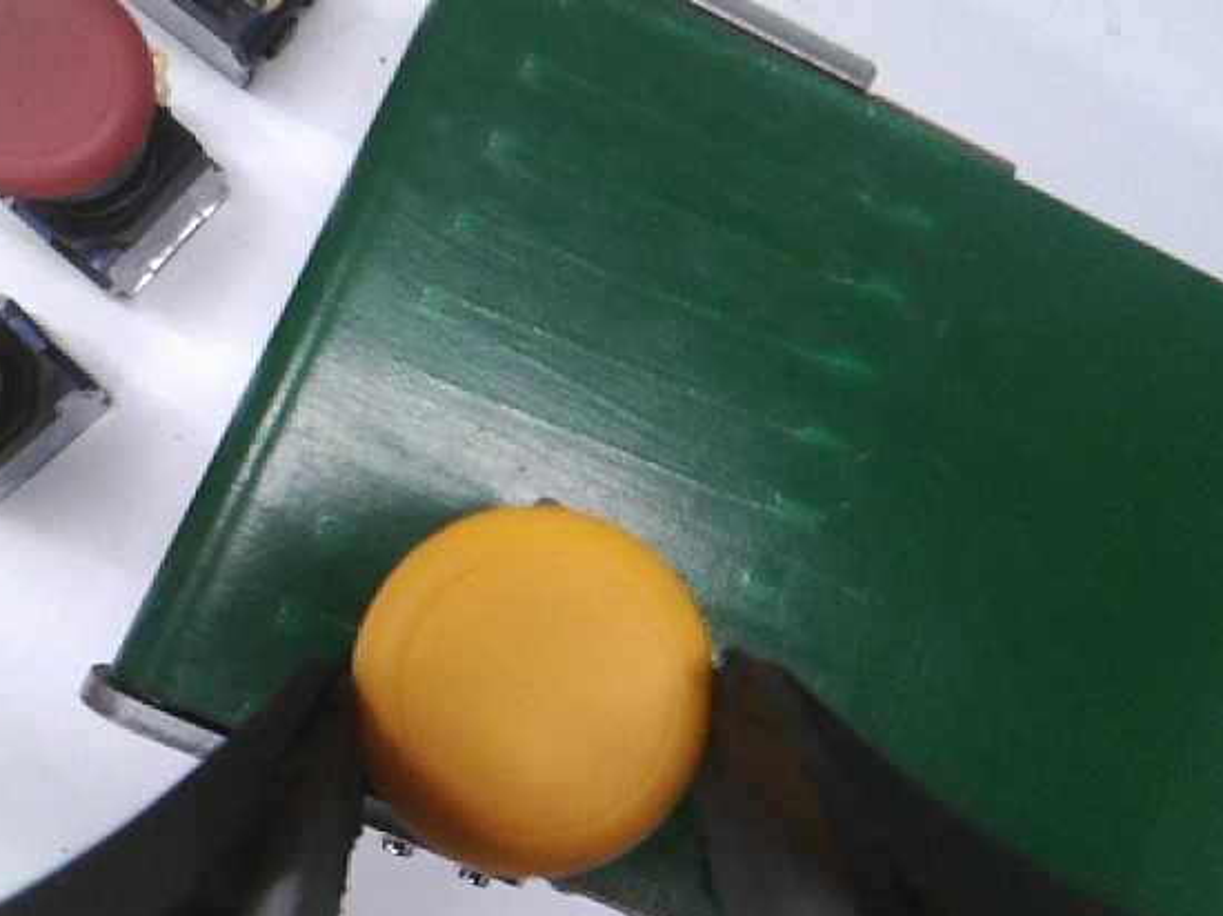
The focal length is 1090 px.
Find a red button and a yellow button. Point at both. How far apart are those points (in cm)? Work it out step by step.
Red button: at (32, 90), depth ≈ 17.6 cm
Yellow button: at (530, 665), depth ≈ 12.1 cm
Difference across the image ≈ 11.6 cm
Depth difference = 17.6 - 12.1 = 5.5 cm
Total distance = √(difference across the image² + depth difference²) = √(11.6² + 5.5²) = 12.8 cm
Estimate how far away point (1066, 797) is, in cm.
20.2
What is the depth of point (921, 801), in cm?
8.9
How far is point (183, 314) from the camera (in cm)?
25.2
